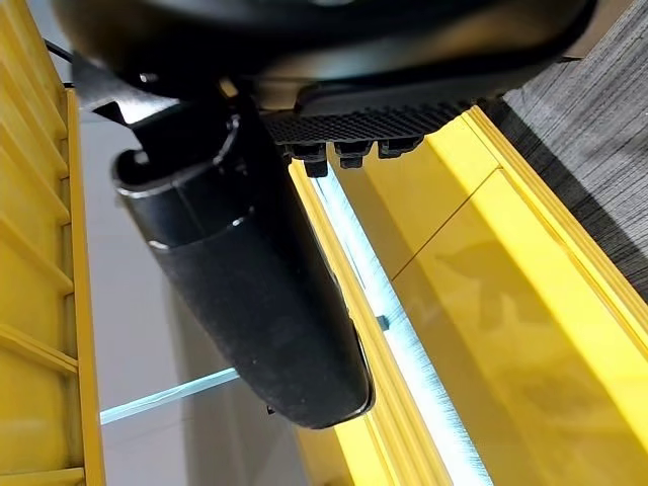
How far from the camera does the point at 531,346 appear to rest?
1.791 feet

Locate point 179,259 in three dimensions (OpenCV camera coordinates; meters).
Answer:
(-0.029, 0.002, 0.062)

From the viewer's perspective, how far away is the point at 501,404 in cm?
62.5

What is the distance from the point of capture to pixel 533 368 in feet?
1.80

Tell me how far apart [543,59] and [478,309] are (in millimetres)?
669

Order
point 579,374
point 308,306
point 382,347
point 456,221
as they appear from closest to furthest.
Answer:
point 308,306 → point 382,347 → point 579,374 → point 456,221

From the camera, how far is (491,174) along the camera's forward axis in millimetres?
557

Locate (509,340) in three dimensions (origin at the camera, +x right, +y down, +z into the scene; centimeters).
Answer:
(35.4, 17.3, 58.3)

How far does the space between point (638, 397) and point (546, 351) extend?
0.13 m

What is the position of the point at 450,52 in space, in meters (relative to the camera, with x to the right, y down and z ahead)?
(0.021, -0.033, 0.052)

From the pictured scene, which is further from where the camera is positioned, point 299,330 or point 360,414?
point 360,414

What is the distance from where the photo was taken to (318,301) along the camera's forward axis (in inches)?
3.08

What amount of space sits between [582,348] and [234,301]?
59.5cm

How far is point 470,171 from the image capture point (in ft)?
1.96

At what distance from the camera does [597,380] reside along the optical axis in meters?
0.45

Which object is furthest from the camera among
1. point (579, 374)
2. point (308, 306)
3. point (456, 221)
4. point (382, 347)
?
point (456, 221)

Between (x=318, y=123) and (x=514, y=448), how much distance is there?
0.79 metres

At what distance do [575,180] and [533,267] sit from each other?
0.24 meters

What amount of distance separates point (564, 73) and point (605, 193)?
24.7 cm

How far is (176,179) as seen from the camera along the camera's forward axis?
0.178ft

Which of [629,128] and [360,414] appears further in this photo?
[629,128]

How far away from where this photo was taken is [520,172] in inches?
20.91

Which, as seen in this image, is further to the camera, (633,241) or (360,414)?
(633,241)
